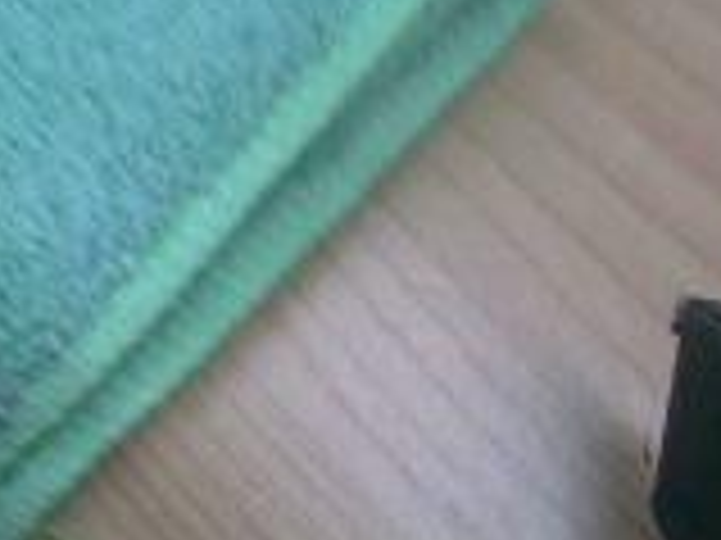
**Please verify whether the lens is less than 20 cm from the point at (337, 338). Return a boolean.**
true

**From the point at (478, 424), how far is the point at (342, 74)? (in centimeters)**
about 4.4 cm

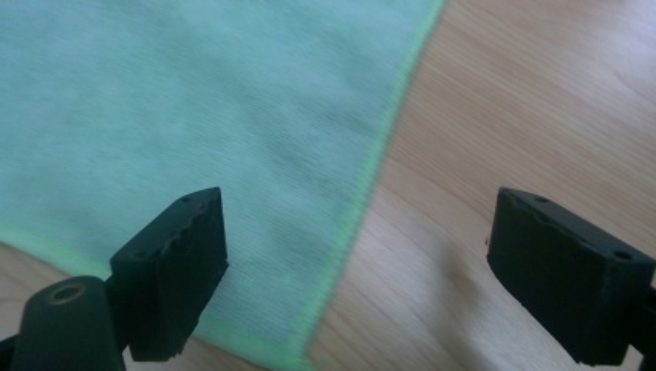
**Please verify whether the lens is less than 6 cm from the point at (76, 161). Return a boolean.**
false

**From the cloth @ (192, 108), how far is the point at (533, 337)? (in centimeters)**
about 15.6 cm

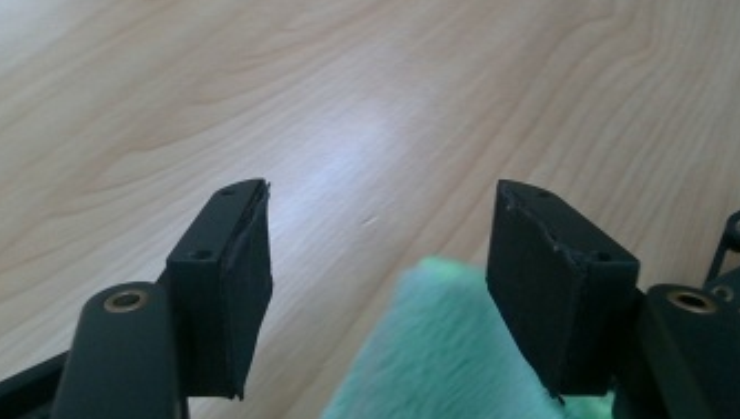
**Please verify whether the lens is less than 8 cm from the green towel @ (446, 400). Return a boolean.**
false

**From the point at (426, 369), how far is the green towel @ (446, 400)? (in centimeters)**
about 1.2 cm

